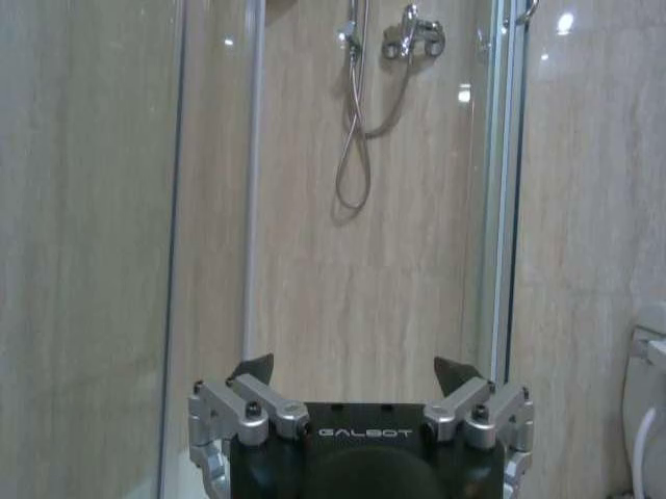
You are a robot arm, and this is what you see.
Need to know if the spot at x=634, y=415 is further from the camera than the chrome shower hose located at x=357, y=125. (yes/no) no
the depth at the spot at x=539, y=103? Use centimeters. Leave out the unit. 103.1
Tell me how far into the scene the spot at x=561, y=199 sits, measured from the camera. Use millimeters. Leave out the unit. 1003
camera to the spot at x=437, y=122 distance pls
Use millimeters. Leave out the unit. 1095
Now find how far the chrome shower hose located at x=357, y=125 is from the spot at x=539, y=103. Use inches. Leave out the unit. 22.1
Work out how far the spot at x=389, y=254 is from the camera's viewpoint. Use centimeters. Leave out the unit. 110.0
